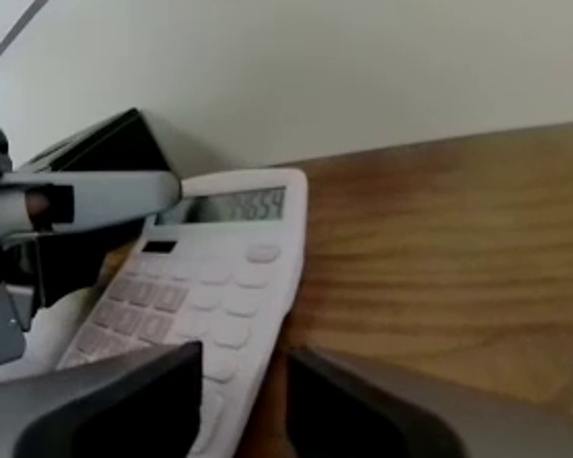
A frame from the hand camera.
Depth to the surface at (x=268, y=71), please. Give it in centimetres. 23.4
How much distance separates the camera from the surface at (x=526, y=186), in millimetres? 168
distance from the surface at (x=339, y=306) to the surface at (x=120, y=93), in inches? 11.9
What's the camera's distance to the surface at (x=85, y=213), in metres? 0.143
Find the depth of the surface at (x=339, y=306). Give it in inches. 6.0
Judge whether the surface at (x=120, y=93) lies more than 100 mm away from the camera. yes
